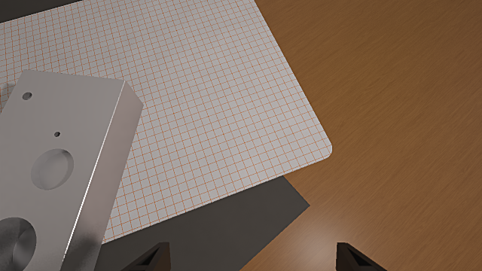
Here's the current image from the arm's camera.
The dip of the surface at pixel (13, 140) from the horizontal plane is 0°.
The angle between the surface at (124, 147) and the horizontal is 90°.
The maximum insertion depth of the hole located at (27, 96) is 0.7 cm.
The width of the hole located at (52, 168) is 3.7 cm.
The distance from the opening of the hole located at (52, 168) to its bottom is 1.0 cm.
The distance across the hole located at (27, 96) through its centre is 0.9 cm.
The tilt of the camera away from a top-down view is 22°.
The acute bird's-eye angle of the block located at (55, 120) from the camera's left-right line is 82°.
